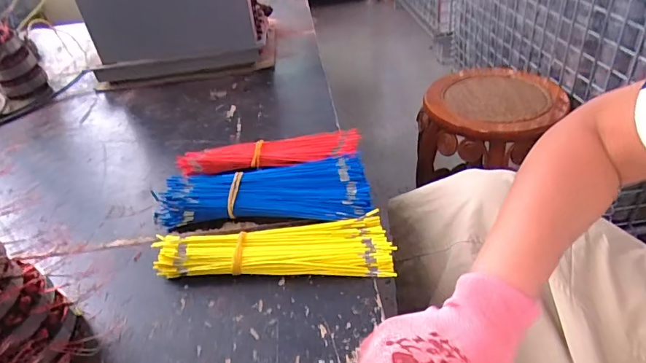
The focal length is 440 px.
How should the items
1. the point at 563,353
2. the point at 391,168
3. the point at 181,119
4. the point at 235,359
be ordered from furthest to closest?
the point at 391,168 > the point at 181,119 > the point at 563,353 > the point at 235,359

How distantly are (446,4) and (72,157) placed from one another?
1.64 metres

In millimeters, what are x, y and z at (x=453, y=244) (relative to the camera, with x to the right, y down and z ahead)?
(149, 72, 499)

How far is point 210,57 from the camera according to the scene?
831 millimetres

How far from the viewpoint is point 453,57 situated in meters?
1.67

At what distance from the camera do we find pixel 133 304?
0.44 m

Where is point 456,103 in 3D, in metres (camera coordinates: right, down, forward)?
(0.307, -0.178, 1.003)

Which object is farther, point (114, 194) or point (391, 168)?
point (391, 168)

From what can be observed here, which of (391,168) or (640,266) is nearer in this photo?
(640,266)

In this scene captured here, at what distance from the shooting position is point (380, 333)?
0.956 ft

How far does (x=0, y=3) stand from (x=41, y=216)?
1.95m

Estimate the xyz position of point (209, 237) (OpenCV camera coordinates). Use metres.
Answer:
(-0.122, 0.060, 0.469)

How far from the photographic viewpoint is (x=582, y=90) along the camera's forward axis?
3.155 feet

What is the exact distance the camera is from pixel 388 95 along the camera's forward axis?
1.71 m

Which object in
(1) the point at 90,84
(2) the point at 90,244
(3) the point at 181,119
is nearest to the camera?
(2) the point at 90,244

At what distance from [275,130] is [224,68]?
23.5 cm

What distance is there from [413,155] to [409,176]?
0.08 metres

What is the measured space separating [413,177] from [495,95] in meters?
0.50

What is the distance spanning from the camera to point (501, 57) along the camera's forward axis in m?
1.29

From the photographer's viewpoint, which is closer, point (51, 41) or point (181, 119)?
point (181, 119)

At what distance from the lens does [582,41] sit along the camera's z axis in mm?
942

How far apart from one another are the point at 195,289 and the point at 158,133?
0.35m

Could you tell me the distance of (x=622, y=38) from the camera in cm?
82.3
